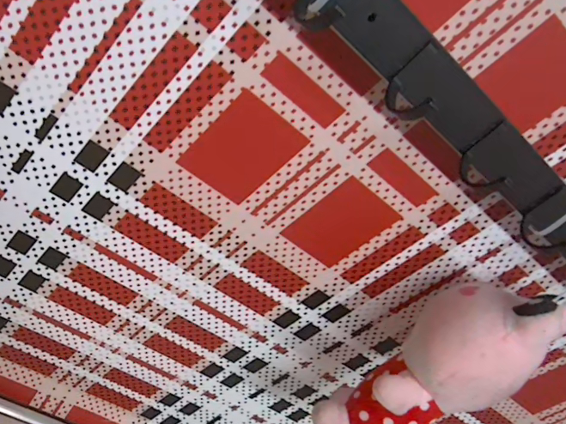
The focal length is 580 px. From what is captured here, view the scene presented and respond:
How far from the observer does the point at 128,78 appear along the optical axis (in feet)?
1.277

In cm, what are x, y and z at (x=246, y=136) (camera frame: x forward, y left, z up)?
(44.4, 2.9, 4.9)

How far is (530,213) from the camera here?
0.488 m

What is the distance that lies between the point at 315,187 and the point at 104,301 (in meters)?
0.205

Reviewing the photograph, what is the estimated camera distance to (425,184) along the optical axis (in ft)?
1.684

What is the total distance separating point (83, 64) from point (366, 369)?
43.9 centimetres

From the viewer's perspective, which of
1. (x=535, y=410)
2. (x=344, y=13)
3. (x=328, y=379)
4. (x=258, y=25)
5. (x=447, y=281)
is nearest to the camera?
(x=344, y=13)

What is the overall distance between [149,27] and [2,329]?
0.308 metres

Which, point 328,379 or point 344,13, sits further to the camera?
point 328,379

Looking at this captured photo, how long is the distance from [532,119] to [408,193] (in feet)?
0.283

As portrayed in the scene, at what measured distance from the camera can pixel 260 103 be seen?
0.429 m

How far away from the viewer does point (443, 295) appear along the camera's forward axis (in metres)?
0.549

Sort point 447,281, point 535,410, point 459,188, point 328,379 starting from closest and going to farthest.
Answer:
1. point 459,188
2. point 447,281
3. point 328,379
4. point 535,410

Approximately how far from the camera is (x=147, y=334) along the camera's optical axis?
558 mm

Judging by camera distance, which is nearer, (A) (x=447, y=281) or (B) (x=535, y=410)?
(A) (x=447, y=281)

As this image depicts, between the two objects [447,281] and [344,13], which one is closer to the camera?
[344,13]

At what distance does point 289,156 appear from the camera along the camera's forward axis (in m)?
0.464

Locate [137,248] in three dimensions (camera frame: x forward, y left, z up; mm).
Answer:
(486, 121, -28)

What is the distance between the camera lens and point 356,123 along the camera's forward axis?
0.459m

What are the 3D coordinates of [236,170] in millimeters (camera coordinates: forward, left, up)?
(460, 37, 28)

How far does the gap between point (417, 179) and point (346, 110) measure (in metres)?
0.092

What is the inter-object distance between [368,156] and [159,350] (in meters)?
0.263

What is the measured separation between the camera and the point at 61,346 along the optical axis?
0.541 m
